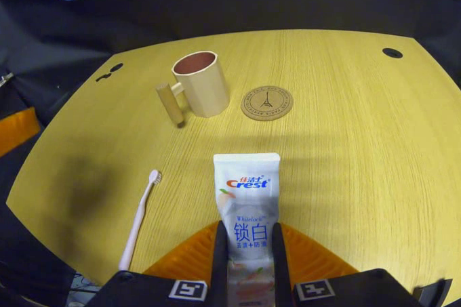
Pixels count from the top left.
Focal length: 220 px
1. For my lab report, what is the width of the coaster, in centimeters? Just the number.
9.3
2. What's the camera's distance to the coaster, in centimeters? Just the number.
39.0
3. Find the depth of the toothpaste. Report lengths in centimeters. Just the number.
13.2
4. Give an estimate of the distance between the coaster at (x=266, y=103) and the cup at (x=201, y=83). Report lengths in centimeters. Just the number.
12.6
